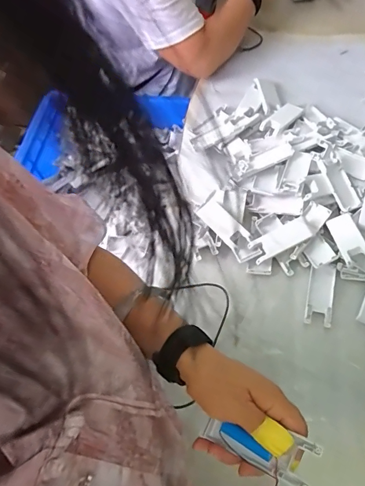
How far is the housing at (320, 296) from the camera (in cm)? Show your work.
Edges: (330, 264), (324, 327)
Physical size ≈ 9.8 cm
Apparent size = √((330 - 324)² + (327 - 264)²) = 63 px
Focal length ≈ 390 px
Depth = focal length · physical size / apparent size = 390 · 9.8 / 63 = 60.7 cm
